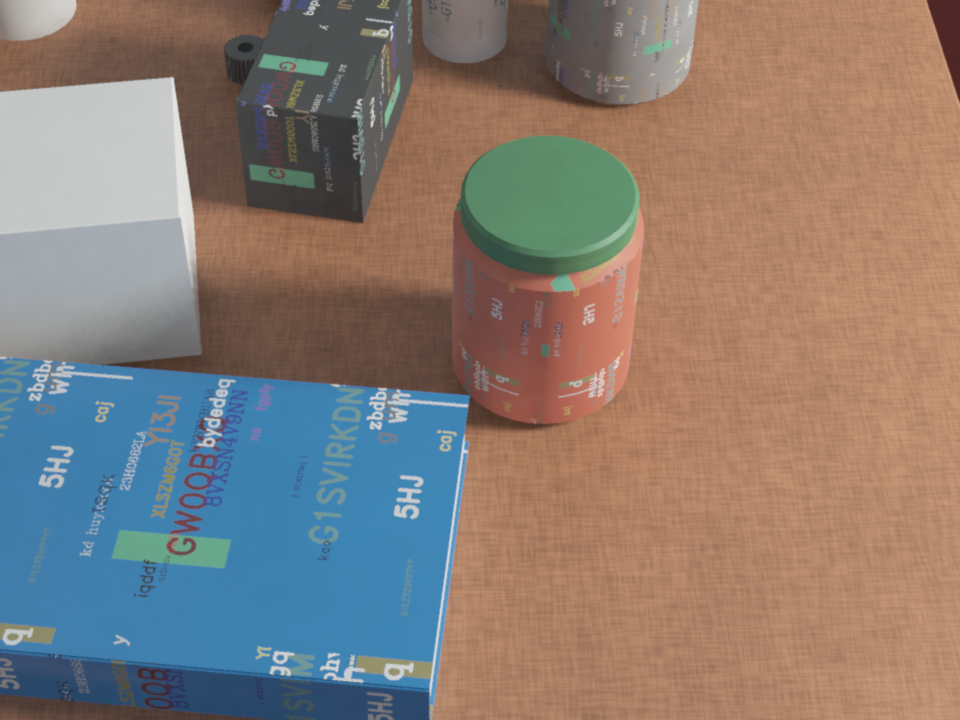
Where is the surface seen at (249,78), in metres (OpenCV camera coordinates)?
(-0.121, -0.147, 0.931)

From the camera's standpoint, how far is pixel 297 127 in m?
0.92

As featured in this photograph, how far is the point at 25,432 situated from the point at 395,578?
0.19 meters

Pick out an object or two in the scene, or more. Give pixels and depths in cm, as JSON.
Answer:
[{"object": "box", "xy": [324, 105], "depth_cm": 91.7}]

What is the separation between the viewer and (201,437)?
32.25 inches

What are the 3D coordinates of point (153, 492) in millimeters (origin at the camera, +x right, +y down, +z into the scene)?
(-146, 59, 797)

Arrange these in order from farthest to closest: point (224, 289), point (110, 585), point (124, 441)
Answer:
point (224, 289), point (124, 441), point (110, 585)

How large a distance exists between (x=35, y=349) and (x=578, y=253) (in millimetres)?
282

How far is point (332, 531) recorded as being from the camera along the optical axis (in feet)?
2.57

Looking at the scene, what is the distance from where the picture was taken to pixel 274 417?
32.59 inches

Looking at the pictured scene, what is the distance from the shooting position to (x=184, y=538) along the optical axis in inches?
30.73

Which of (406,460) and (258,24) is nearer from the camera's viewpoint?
(406,460)

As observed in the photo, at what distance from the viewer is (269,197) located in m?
0.96

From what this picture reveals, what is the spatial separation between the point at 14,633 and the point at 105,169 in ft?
0.76

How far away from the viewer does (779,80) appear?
1.05 m

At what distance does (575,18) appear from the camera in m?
1.00

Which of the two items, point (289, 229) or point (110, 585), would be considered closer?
point (110, 585)

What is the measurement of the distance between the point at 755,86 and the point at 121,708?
20.77 inches
